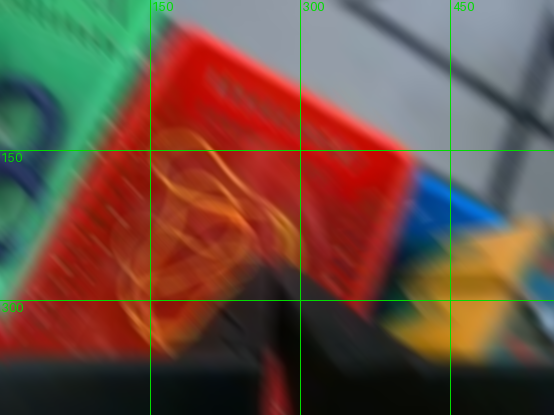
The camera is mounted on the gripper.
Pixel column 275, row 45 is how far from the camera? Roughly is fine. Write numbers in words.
one thousand two hundred ninety-eight millimetres
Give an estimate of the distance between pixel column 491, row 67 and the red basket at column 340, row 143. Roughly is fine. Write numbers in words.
one thousand six hundred sixty-six millimetres
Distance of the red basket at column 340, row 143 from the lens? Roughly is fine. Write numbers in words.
one hundred seventy-eight millimetres
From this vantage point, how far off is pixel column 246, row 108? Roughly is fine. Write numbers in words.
one hundred seventy-eight millimetres
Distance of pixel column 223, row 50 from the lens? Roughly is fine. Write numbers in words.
one hundred fifty-six millimetres
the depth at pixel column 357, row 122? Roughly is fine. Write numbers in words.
one hundred sixty-eight millimetres
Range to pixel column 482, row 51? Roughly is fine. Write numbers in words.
one thousand five hundred seventy millimetres
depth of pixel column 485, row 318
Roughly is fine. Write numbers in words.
one hundred thirty-one millimetres
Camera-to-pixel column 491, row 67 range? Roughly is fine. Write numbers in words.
one thousand five hundred seventy millimetres
